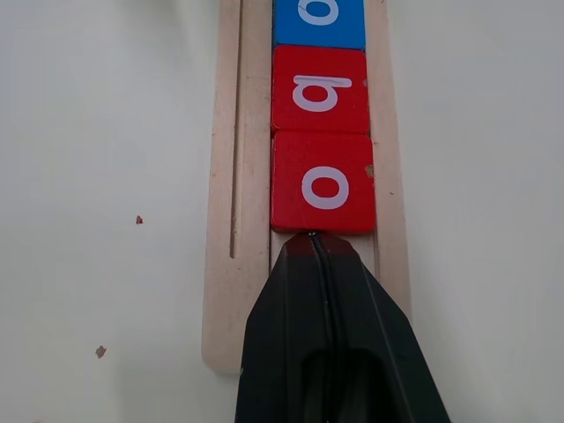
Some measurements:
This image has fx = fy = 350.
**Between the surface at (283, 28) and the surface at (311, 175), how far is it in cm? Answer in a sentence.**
In the real scene, the surface at (311, 175) and the surface at (283, 28) are separated by 5.2 cm, point to point.

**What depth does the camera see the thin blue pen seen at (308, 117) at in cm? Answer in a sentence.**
I can't answer that: there isn't a thin blue pen in the photo.

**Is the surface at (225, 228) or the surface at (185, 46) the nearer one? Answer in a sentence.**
Of the two, the surface at (225, 228) and the surface at (185, 46), the one nearest the camera is the surface at (225, 228).

